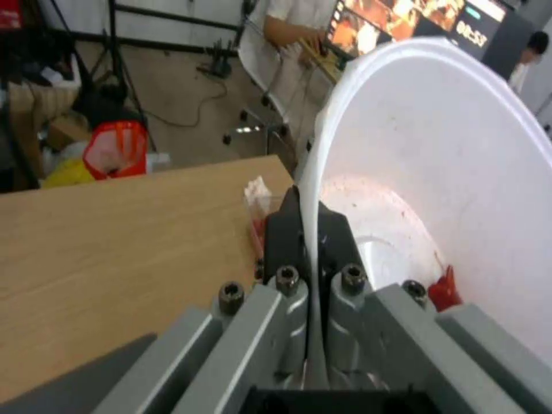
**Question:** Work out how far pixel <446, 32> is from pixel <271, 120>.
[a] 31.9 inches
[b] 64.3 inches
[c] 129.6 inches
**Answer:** b

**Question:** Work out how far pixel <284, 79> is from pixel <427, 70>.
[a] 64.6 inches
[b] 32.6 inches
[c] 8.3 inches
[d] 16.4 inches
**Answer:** a

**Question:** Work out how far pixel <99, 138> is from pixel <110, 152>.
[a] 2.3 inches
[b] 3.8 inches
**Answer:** b

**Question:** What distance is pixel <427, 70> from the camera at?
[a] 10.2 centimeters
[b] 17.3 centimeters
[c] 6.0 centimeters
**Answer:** b

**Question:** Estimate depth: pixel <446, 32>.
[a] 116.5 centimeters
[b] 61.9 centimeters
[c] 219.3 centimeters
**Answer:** a

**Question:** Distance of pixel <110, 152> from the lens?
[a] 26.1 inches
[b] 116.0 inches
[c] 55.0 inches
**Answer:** c

